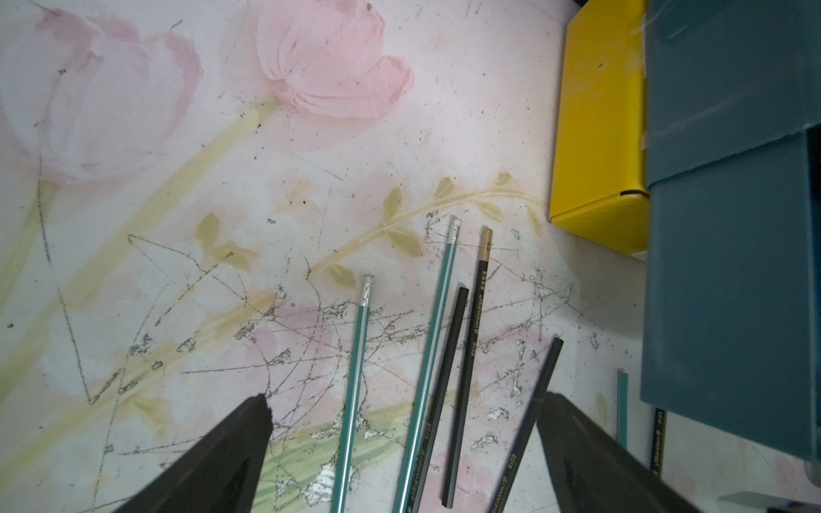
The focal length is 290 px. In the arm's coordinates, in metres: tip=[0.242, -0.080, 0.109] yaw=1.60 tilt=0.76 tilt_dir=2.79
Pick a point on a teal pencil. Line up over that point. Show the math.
Teal pencil: at (357, 355)
Going straight down, the gripper lands at: (356, 370)
Offset right in the image ≈ 0.000 m
Offset up in the image ≈ 0.008 m
Image right, in the arm's axes = (cos(yaw), sin(yaw)) = (cos(1.60), sin(1.60)) = (-0.029, 1.000)
Image up, in the arm's axes = (-sin(yaw), cos(yaw)) = (-1.000, -0.029)
Move = offset right × image right + offset up × image up = 0.000 × (-0.029, 1.000) + 0.008 × (-1.000, -0.029) = (-0.008, 0.000) m
New position = tip + move = (0.242, -0.080) + (-0.008, 0.000) = (0.234, -0.080) m
Distance to move = √((-0.008)² + 0.000²) = 0.008 m
Already lined up (within 0.02 m)? 0.008 < 0.02, so yes
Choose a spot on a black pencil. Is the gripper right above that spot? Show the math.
Black pencil: at (520, 444)
Going straight down, the gripper lands at: (356, 370)
Offset right in the image ≈ 0.120 m
Offset up in the image ≈ -0.054 m
Image right, in the arm's axes = (cos(yaw), sin(yaw)) = (cos(1.60), sin(1.60)) = (-0.029, 1.000)
Image up, in the arm's axes = (-sin(yaw), cos(yaw)) = (-1.000, -0.029)
Move = offset right × image right + offset up × image up = 0.120 × (-0.029, 1.000) + (-0.054) × (-1.000, -0.029) = (0.051, 0.122) m
New position = tip + move = (0.242, -0.080) + (0.051, 0.122) = (0.293, 0.042) m
Distance to move = √(0.051² + 0.122²) = 0.132 m
Lined up (within 0.02 m)? 0.132 ≥ 0.02, so no
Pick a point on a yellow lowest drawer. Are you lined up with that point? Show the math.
Yellow lowest drawer: at (600, 198)
Going straight down, the gripper lands at: (356, 370)
Offset right in the image ≈ 0.158 m
Offset up in the image ≈ 0.105 m
Image right, in the arm's axes = (cos(yaw), sin(yaw)) = (cos(1.60), sin(1.60)) = (-0.029, 1.000)
Image up, in the arm's axes = (-sin(yaw), cos(yaw)) = (-1.000, -0.029)
Move = offset right × image right + offset up × image up = 0.158 × (-0.029, 1.000) + 0.105 × (-1.000, -0.029) = (-0.110, 0.155) m
New position = tip + move = (0.242, -0.080) + (-0.110, 0.155) = (0.132, 0.075) m
Distance to move = √((-0.110)² + 0.155²) = 0.190 m
Lined up (within 0.02 m)? 0.190 ≥ 0.02, so no
